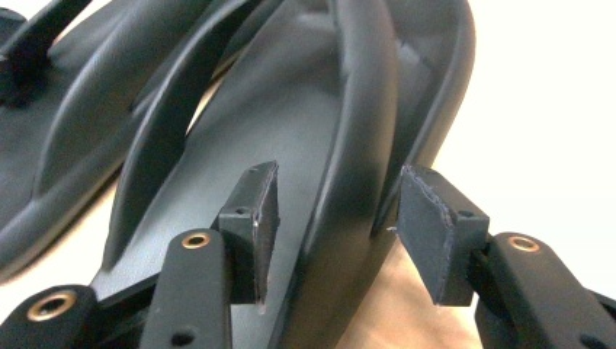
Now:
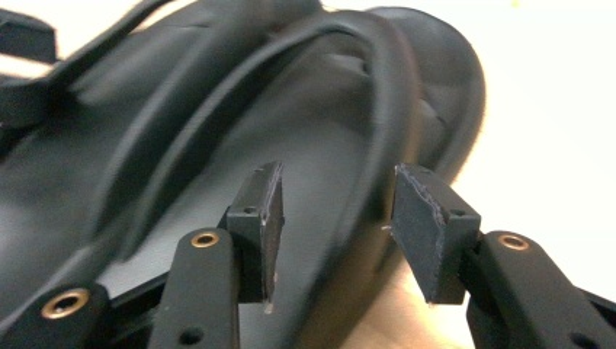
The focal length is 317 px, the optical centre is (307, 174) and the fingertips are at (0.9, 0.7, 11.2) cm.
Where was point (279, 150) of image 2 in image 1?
[256, 125]
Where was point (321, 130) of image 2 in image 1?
[298, 98]
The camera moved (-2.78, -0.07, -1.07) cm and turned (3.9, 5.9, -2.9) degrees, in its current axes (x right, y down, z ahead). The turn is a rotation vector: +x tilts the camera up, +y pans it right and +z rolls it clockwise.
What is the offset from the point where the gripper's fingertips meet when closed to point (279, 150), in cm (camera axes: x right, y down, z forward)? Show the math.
In image 1: (256, 125)
Lens distortion: small
Without the rotation = (256, 125) rotated by (-3.9, -5.9, 2.9) degrees = (224, 143)
Disparity in x = 224 − 279 = -55 px
Pixels from centre = 224 − 307 = -83 px
Depth = (focal length × move right − pixels from centre × move ahead) ÷ disparity = (317 × (-2.78) − (-83) × (-1.07)) ÷ (-55) = (-881.26 − 88.81) ÷ (-55) = -970.07 ÷ (-55) = 17.6 cm
Right of the camera = (x − centre x) × depth ÷ focal length = (279 − 307) × 17.6 ÷ 317 = -1.6 cm
Down from the camera = (y − centre y) × depth ÷ focal length = (150 − 174) × 17.6 ÷ 317 = -1.3 cm
Offset = (right, down, depth) − fingertips = (-1.6, -1.3, 17.6) − (0.9, 0.7, 11.2) = (-2.5, -2.0, 6.4) cm
Is that point where the fingertips would close? no
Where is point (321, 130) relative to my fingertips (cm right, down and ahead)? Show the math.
In image 1: (298, 98)
Lens distortion: small
Without the rotation = (298, 98) rotated by (-3.9, -5.9, 2.9) degrees = (269, 119)
Disparity in x = 269 − 321 = -52 px
Pixels from centre = 269 − 307 = -38 px
Depth = (focal length × move right − pixels from centre × move ahead) ÷ disparity = (317 × (-2.78) − (-38) × (-1.07)) ÷ (-52) = (-881.26 − 40.66) ÷ (-52) = -921.92 ÷ (-52) = 17.7 cm
Right of the camera = (x − centre x) × depth ÷ focal length = (321 − 307) × 17.7 ÷ 317 = 0.8 cm
Down from the camera = (y − centre y) × depth ÷ focal length = (130 − 174) × 17.7 ÷ 317 = -2.5 cm
Offset = (right, down, depth) − fingertips = (0.8, -2.5, 17.7) − (0.9, 0.7, 11.2) = (-0.1, -3.2, 6.5) cm
Is that point where the fingertips would close? no
